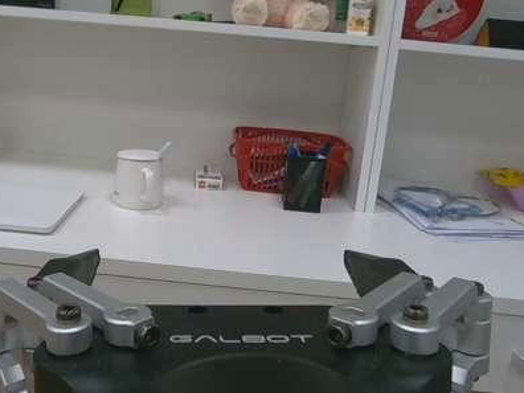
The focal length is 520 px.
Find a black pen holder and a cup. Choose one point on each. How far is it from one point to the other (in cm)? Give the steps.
Black pen holder: at (305, 170), depth ≈ 99.2 cm
Cup: at (138, 167), depth ≈ 92.1 cm
Difference across the image ≈ 31.1 cm
Depth difference = 99.2 - 92.1 = 7.1 cm
Total distance = √(difference across the image² + depth difference²) = √(31.1² + 7.1²) = 31.9 cm
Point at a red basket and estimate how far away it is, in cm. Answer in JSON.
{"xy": [258, 150], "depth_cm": 108.5}
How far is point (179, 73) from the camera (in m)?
1.247
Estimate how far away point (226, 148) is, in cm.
127.4
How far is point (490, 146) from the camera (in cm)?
123.7
